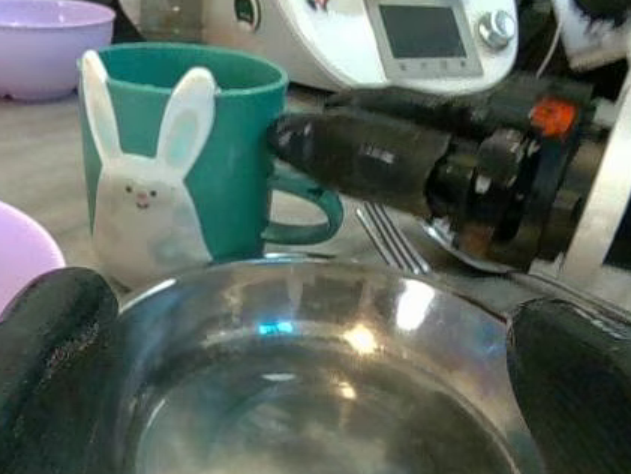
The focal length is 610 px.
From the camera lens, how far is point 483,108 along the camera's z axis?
0.198 m

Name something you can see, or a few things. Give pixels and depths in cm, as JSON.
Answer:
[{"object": "fork", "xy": [390, 236], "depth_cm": 33.4}]

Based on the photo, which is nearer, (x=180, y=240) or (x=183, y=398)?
(x=183, y=398)

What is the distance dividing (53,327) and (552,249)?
16.3cm

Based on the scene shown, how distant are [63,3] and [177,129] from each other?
16.30 inches

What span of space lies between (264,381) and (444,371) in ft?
0.213

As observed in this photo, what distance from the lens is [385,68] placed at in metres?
0.547

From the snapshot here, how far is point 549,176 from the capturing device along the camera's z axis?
0.186m

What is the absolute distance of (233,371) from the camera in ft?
0.690

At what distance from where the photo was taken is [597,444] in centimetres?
7.6

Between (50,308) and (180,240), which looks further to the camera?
(180,240)

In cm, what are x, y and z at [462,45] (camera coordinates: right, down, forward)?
(14.0, -18.3, 60.6)

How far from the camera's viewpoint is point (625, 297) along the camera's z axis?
32.0 centimetres

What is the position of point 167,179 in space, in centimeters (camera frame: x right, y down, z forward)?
(-5.3, -2.1, 21.6)

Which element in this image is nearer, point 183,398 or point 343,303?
point 183,398

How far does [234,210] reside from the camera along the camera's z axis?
9.07 inches

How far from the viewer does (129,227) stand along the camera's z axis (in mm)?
228

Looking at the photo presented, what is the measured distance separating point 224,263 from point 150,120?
0.059m
